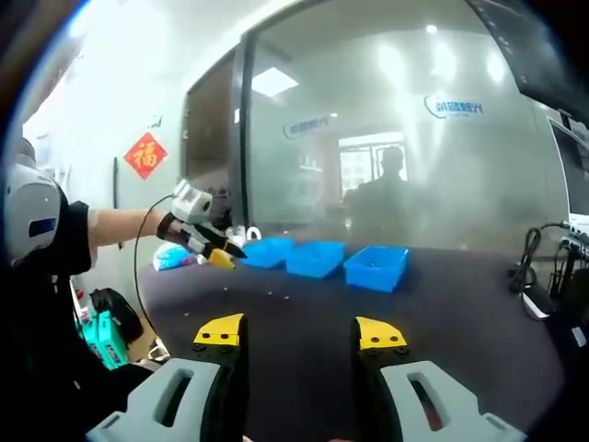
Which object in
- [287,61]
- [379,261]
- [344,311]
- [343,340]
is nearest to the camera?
[343,340]

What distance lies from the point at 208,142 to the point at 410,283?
158.8 centimetres

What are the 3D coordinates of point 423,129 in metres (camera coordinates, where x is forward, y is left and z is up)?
(0.536, -0.425, 0.349)

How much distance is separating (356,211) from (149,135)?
6.117ft

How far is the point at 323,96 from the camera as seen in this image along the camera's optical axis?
71.6 centimetres

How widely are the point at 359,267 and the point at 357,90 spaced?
27.21 inches

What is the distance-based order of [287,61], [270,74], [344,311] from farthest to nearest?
[270,74] > [287,61] > [344,311]

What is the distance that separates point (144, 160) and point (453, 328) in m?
2.091

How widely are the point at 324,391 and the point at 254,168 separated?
104.3cm

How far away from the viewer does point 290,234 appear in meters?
0.954

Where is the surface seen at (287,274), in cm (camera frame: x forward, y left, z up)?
(49.8, 4.4, -12.4)

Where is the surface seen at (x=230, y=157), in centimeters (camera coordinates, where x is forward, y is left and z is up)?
(105.0, 44.0, 41.9)

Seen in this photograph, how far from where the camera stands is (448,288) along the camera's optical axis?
0.316 meters

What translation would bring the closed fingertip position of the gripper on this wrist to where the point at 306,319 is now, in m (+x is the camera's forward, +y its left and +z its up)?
(0.171, 0.007, -0.097)

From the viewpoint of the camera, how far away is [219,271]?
536 mm

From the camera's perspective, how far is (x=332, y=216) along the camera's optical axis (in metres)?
0.810

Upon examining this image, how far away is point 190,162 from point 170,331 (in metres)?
1.699

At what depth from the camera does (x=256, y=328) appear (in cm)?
27.5

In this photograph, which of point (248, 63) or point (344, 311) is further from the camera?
point (248, 63)

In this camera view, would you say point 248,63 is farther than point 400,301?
Yes

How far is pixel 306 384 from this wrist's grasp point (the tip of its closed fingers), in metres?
0.124

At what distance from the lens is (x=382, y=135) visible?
628mm

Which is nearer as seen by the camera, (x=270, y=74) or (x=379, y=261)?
(x=379, y=261)

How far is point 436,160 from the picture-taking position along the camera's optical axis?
21.19 inches

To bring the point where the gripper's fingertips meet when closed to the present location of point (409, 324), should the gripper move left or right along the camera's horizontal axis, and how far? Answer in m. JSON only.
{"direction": "right", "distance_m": 0.152}

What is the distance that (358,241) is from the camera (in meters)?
0.766

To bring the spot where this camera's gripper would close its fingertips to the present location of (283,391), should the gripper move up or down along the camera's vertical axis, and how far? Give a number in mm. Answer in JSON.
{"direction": "down", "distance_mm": 122}
